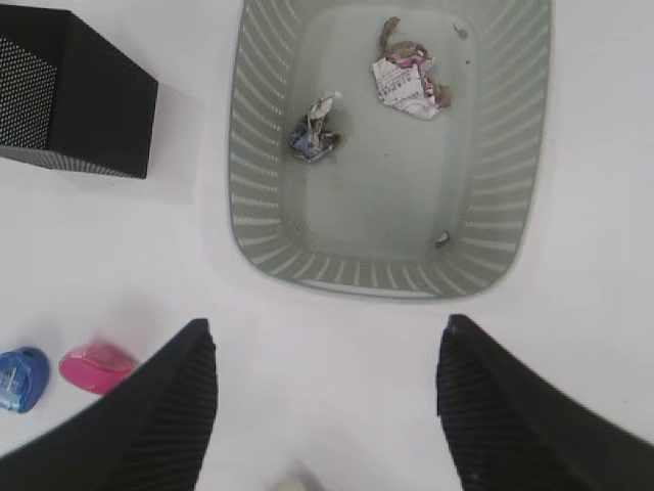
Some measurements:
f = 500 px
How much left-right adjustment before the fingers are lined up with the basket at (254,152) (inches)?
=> left 1.5 inches
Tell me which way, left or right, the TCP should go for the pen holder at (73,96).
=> left
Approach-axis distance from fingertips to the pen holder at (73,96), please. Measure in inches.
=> approximately 6.4 inches
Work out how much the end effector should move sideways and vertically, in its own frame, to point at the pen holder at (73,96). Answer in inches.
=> left 4.9 inches; up 1.1 inches
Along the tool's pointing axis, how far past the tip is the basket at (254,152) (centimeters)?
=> approximately 18.9 centimeters
